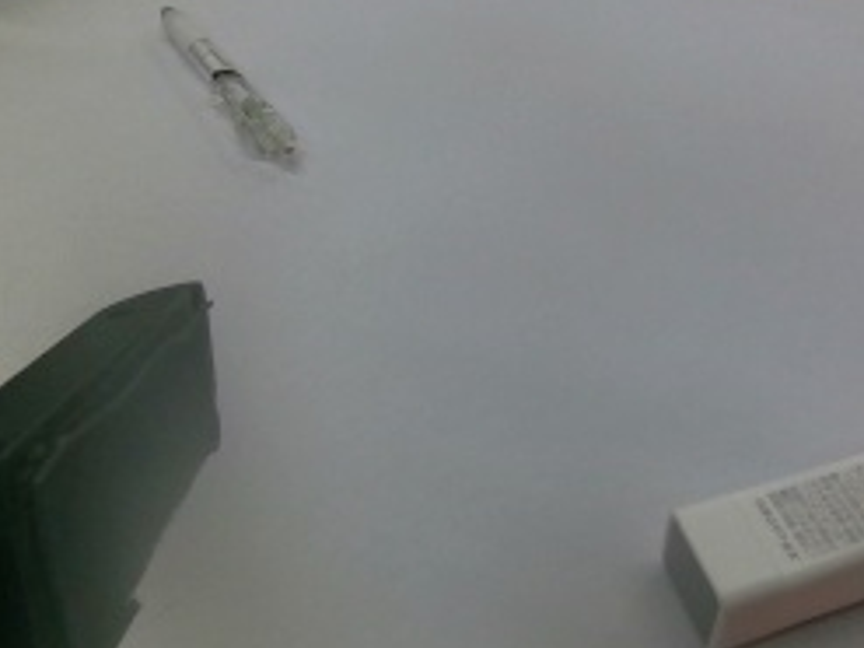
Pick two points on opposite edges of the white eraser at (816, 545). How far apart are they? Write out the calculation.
Real size ≈ 2.3 cm
Edge pixels: (791, 476), (839, 608)
Size in pixels = √((839 - 791)² + (608 - 476)²) = 140 px
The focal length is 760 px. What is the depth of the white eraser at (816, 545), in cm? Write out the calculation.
Distance = focal length × real size / size in pixels = 760 × 2.3 / 140 = 12.5 cm
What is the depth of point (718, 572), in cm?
12.6
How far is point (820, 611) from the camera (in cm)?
13.4
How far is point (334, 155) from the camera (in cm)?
26.1
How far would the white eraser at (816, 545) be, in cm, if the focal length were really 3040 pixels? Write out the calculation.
Distance = focal length × real size / size in pixels = 3040 × 2.3 / 140 = 49.9 cm
